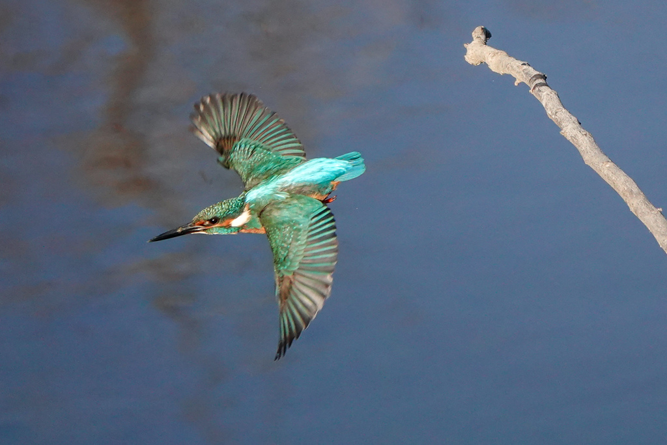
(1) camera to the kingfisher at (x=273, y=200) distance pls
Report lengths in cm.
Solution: about 88.1 centimetres
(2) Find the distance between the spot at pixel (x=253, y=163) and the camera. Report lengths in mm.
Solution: about 966 millimetres
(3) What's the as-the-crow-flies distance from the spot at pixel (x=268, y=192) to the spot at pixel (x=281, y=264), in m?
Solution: about 0.055 metres
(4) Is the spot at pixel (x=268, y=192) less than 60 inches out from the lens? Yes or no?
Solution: yes
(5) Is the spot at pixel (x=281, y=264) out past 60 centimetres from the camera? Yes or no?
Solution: yes
